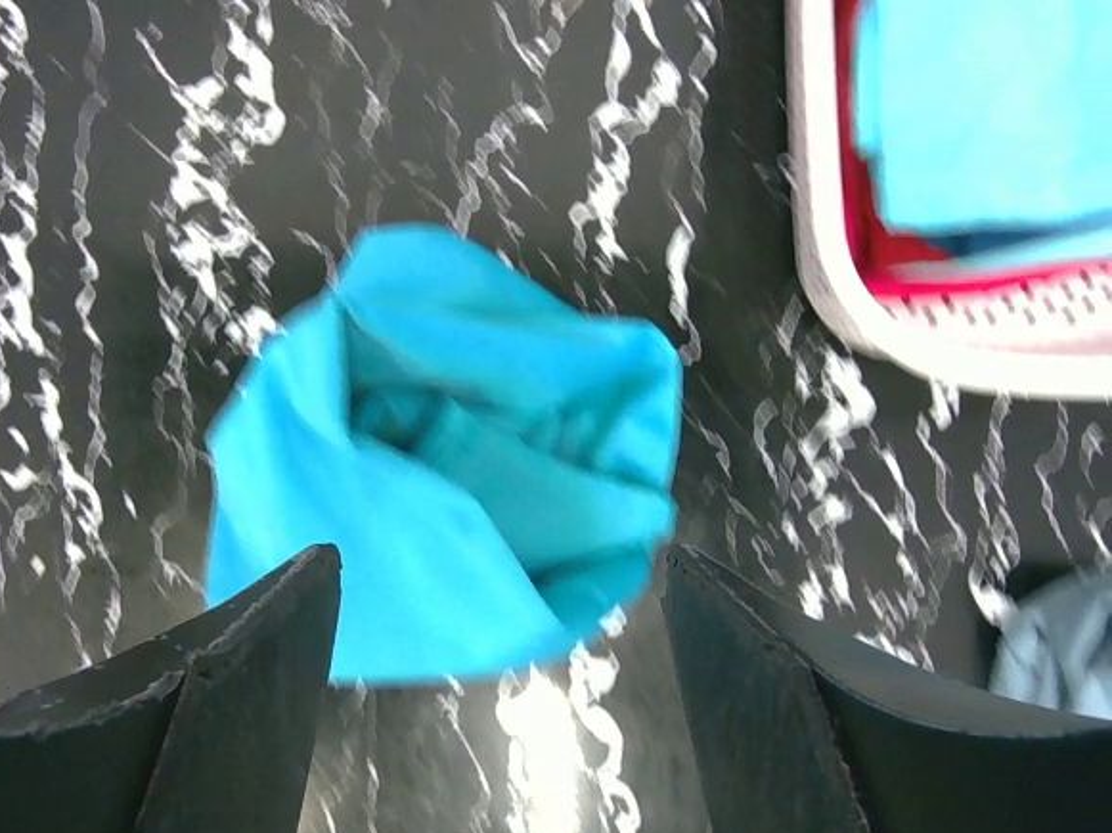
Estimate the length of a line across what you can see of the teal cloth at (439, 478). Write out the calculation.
Actual size ≈ 21.5 cm
Edges: (237, 386), (650, 574)
Apparent size = √((650 - 237)² + (574 - 386)²) = 454 px
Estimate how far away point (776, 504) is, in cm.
39.7
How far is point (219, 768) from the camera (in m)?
0.089
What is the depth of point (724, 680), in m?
0.110
